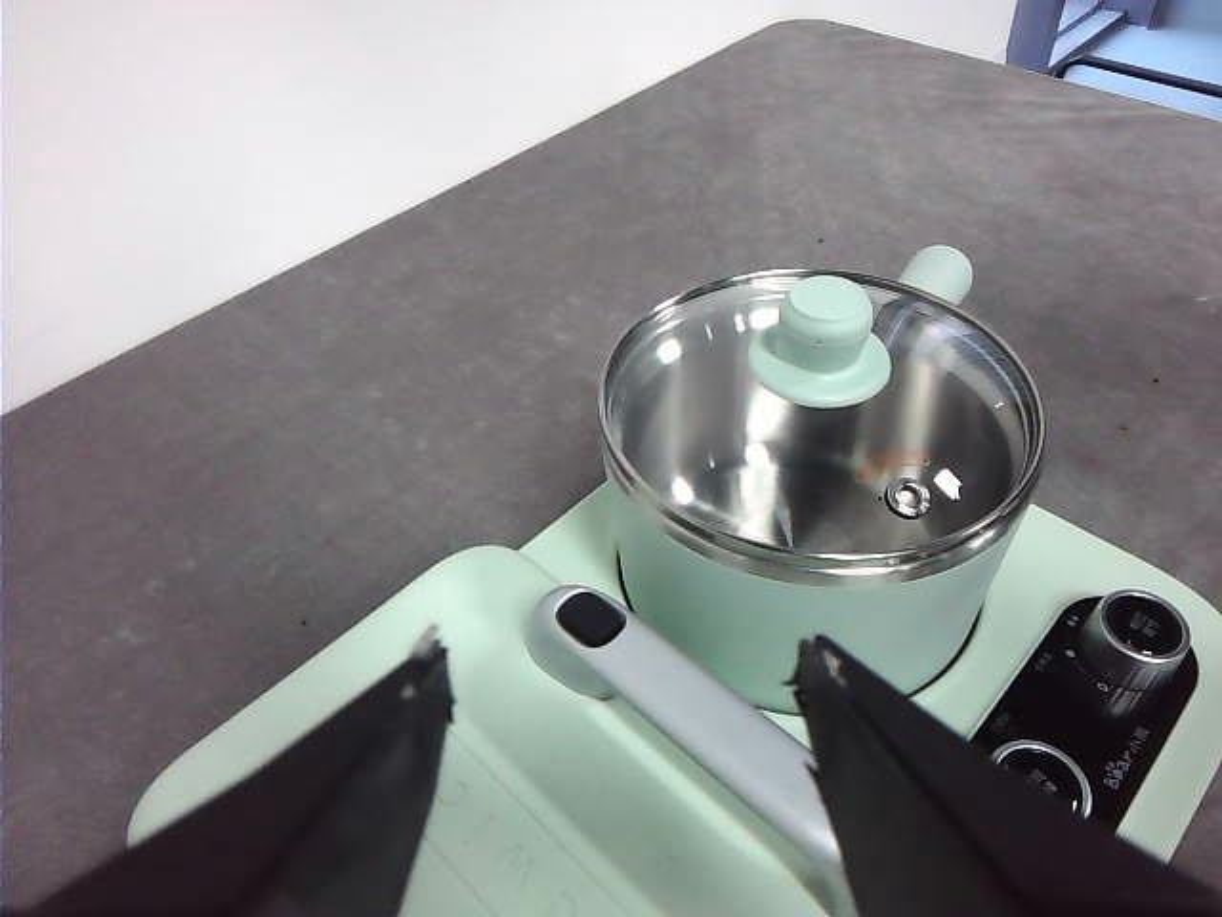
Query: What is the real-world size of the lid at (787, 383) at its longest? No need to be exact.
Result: 15 cm
